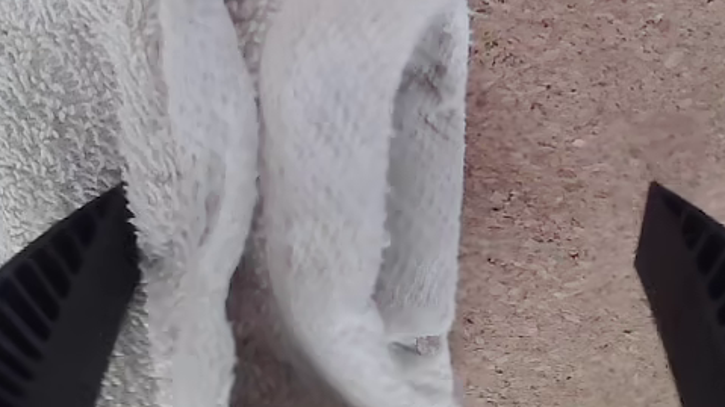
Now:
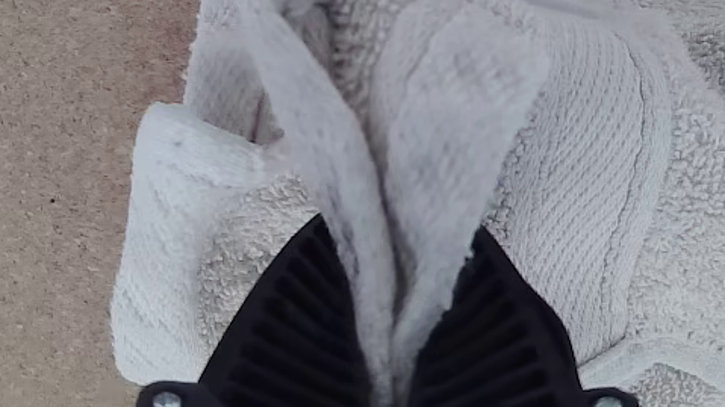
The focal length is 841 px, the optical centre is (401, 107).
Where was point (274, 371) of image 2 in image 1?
on the gripper
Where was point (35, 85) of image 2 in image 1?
out of view
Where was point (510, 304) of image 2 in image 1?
on the gripper
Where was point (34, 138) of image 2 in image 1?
out of view
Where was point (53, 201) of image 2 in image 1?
out of view
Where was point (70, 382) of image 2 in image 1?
out of view
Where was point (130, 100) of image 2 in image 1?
out of view
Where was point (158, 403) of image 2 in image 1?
on the gripper
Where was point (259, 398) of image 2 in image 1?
on the gripper
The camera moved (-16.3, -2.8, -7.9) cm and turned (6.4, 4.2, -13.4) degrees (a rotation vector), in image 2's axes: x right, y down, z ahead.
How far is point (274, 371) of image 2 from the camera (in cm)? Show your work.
Same point in image 1: it moves with the camera, so can't triangulate
Depth ≈ 10.6 cm
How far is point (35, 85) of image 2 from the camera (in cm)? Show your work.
Same point in image 1: out of view, so can't triangulate
Depth ≈ 18.5 cm
